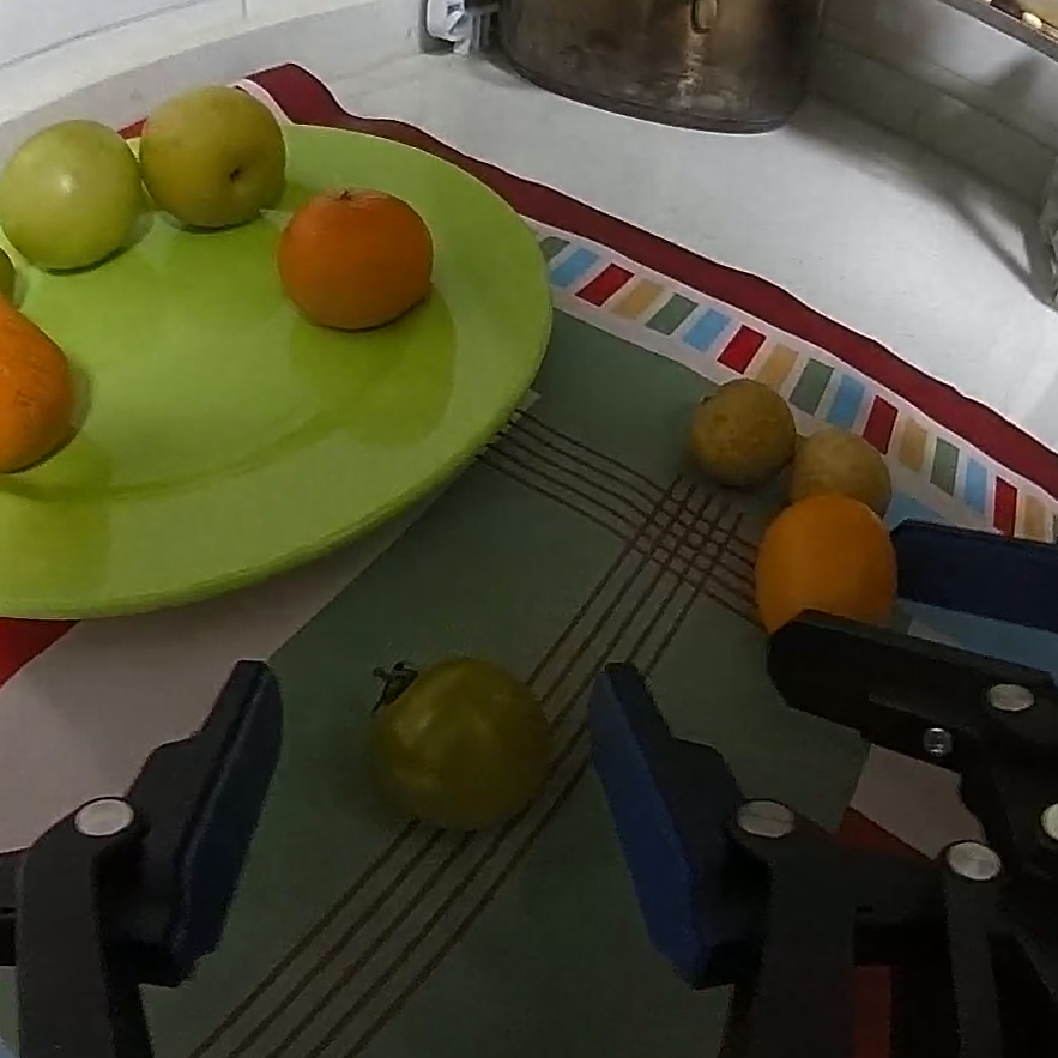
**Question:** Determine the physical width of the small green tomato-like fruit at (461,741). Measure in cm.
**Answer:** 2.9 centimetres

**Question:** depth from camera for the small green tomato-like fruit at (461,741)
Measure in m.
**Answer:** 0.106 metres

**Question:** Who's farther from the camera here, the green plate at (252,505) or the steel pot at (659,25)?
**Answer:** The steel pot

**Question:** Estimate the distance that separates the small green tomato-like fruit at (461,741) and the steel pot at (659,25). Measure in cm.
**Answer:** 34.7 centimetres

